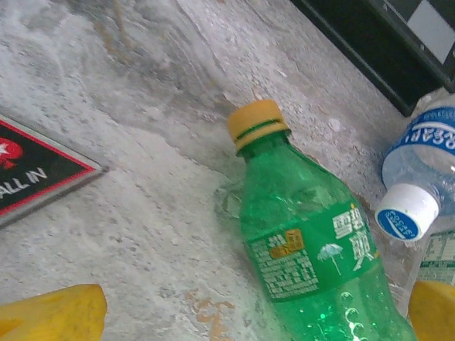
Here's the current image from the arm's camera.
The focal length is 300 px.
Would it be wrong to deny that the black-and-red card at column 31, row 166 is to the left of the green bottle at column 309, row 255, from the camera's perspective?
yes
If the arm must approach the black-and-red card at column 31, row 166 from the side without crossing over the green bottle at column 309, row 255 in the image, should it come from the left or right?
left
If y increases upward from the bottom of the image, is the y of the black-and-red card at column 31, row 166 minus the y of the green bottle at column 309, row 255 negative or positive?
positive
